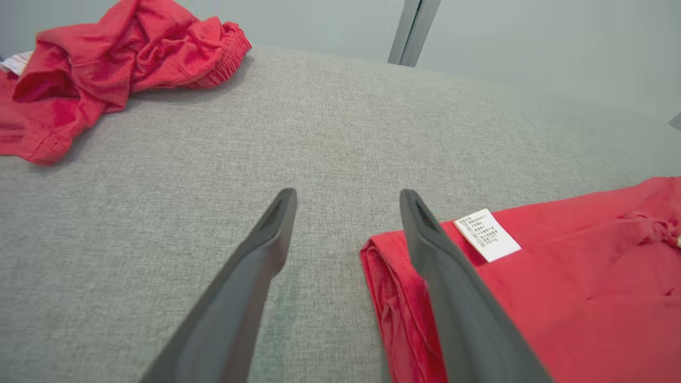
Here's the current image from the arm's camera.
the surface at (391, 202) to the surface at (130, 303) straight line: 0.16 m.
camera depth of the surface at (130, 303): 0.12 m.
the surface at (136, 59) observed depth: 0.19 m.
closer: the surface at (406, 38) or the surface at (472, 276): The surface at (472, 276).
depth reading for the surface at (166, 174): 0.17 m.
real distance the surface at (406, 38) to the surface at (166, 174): 0.62 m.
